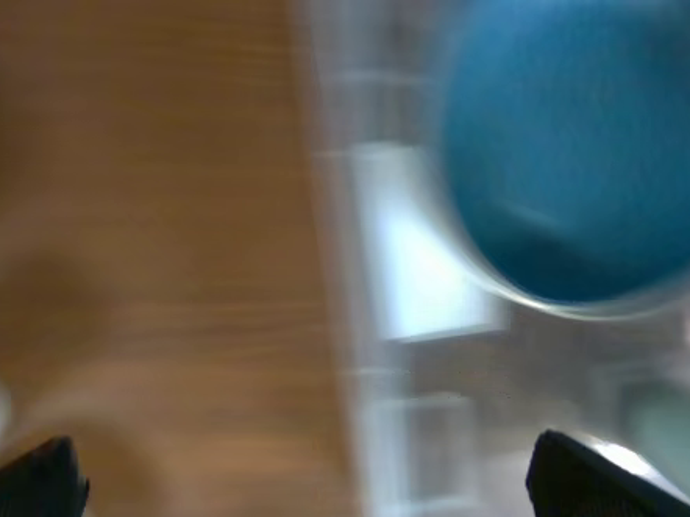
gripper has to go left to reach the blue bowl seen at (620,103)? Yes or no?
No.
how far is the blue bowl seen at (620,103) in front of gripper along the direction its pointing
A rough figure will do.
Approx. 9 inches.
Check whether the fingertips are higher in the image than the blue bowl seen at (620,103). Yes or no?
No.
